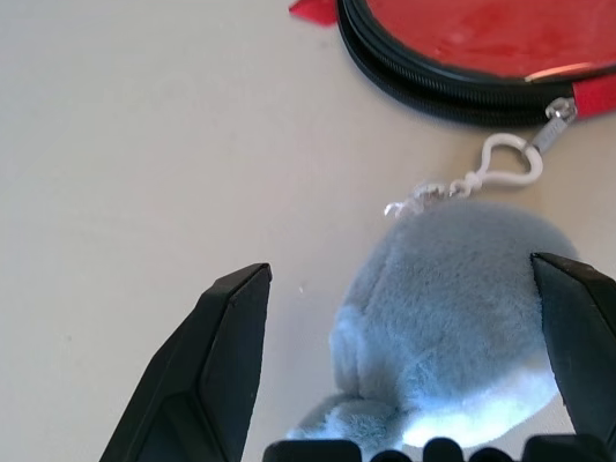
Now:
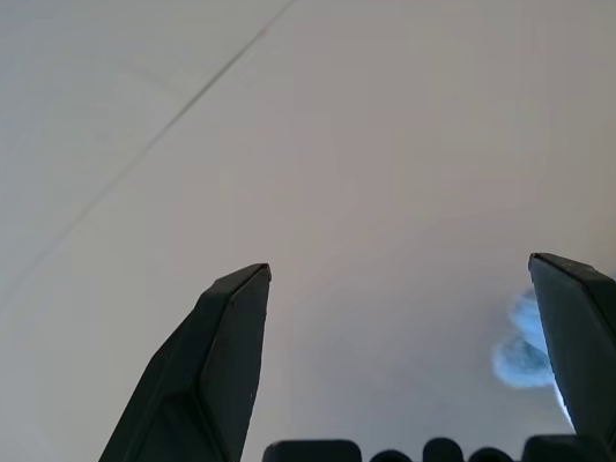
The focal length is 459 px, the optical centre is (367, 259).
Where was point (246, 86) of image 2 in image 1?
out of view
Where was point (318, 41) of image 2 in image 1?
out of view
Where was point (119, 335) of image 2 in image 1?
out of view
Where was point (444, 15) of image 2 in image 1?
out of view
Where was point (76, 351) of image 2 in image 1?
out of view
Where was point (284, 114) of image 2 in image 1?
out of view
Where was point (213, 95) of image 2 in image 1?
out of view
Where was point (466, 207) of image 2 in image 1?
[146, 87]
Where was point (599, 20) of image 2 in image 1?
out of view
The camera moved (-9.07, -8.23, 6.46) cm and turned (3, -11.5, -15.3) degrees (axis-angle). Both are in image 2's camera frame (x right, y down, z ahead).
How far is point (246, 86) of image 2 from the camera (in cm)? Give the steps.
Same point in image 1: out of view, so can't triangulate
Depth by eye ≈ 30.2 cm
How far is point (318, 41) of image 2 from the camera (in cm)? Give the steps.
Same point in image 1: out of view, so can't triangulate
Depth by eye ≈ 30.3 cm
